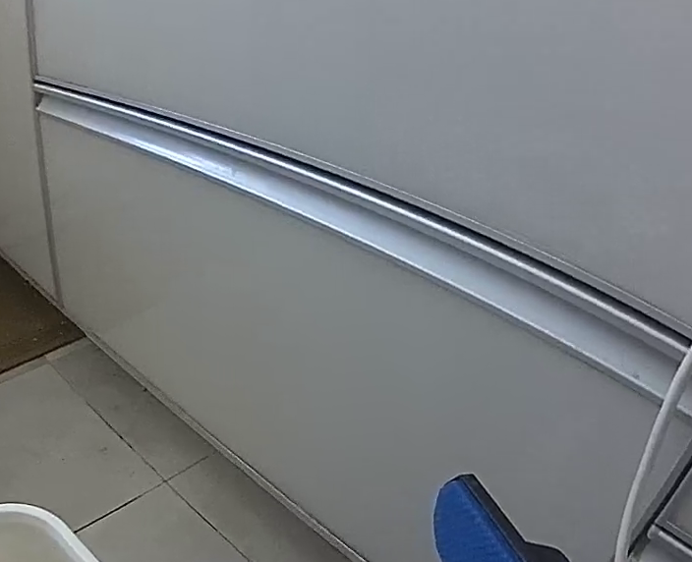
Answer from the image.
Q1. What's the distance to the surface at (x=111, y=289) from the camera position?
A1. about 66 centimetres

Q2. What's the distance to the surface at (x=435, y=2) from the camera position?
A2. about 31 centimetres

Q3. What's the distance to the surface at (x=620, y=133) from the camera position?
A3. about 27 centimetres

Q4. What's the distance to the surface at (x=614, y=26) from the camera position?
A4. about 25 centimetres

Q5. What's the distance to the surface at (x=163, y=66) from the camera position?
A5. about 47 centimetres

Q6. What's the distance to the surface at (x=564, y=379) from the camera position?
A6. about 33 centimetres

